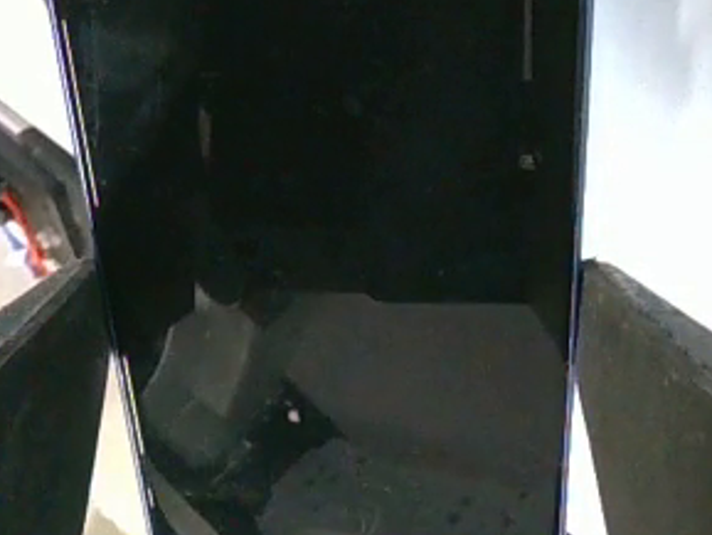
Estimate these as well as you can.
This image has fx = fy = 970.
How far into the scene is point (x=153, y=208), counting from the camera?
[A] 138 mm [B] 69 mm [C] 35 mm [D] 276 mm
[A]
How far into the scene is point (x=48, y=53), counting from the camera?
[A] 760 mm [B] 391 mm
[B]
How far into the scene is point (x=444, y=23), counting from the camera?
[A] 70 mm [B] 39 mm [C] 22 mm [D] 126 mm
[D]
